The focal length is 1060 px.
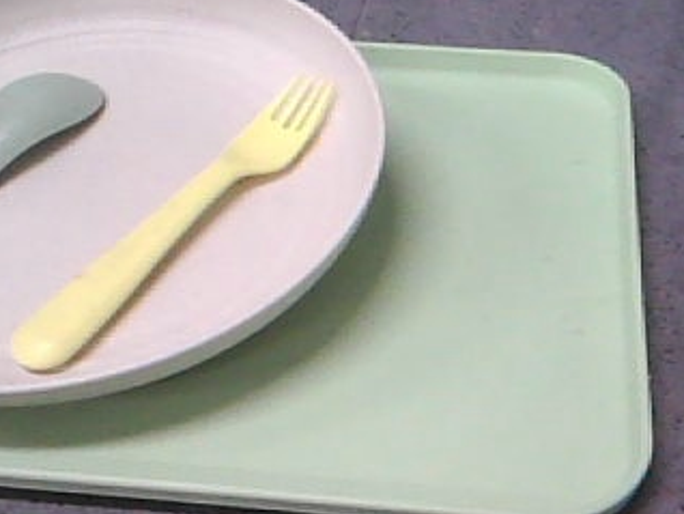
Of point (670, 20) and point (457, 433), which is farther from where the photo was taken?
point (670, 20)

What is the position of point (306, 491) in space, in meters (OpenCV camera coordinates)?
(-0.010, 0.067, 0.303)

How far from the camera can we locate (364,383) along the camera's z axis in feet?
1.135

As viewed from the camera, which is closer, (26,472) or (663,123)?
(26,472)

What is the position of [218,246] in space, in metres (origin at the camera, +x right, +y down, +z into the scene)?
(-0.046, -0.004, 0.403)

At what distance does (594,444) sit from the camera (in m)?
0.321

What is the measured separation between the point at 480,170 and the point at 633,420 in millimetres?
148

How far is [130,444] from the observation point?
33.1cm

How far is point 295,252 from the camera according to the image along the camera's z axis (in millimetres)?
399

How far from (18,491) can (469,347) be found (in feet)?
0.490

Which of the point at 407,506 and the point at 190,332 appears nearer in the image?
the point at 407,506

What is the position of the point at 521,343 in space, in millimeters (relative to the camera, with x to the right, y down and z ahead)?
(61, 29, 357)

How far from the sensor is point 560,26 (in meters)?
0.535

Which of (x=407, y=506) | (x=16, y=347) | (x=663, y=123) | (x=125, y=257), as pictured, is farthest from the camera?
(x=663, y=123)

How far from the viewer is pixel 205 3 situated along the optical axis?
18.62 inches

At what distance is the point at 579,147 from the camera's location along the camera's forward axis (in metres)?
0.446

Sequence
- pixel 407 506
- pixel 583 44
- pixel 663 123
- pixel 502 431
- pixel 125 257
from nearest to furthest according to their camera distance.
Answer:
pixel 407 506
pixel 502 431
pixel 125 257
pixel 663 123
pixel 583 44

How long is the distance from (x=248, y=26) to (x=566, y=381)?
219mm

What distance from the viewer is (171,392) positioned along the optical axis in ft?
1.140

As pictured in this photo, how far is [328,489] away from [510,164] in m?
0.182

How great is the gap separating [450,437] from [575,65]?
0.224m

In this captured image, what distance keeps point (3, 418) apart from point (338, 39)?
198mm

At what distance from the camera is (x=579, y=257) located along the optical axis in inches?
15.39
